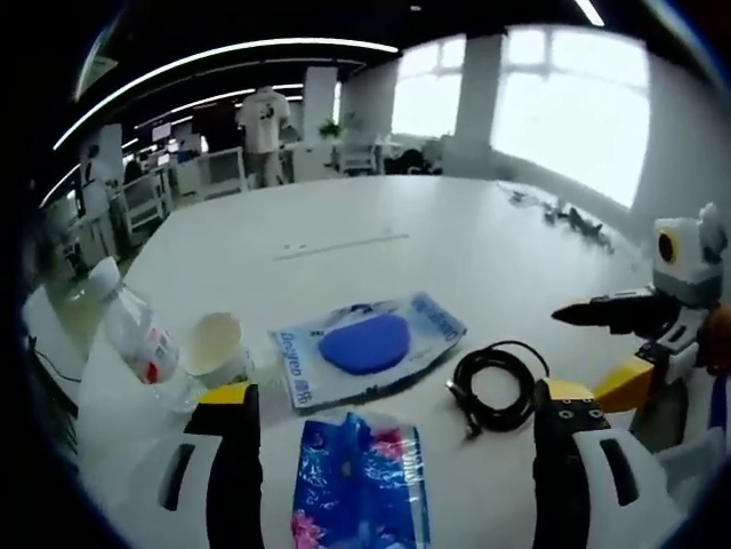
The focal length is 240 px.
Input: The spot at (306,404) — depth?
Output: 7.9 inches
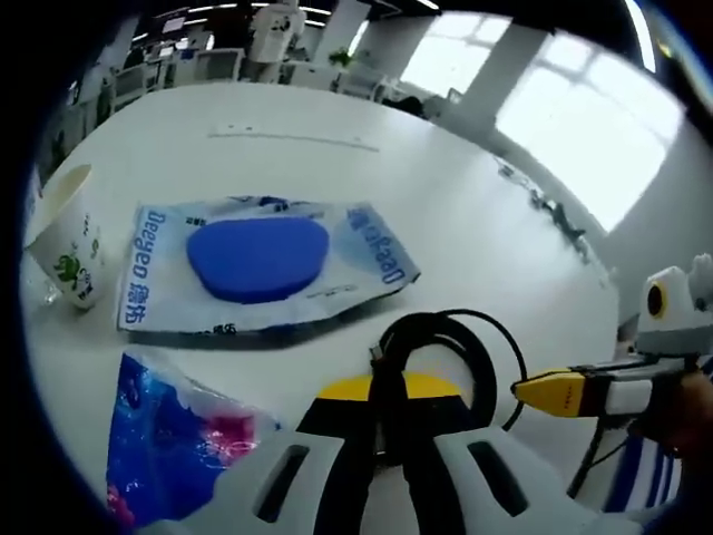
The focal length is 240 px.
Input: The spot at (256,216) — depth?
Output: 6.8 inches
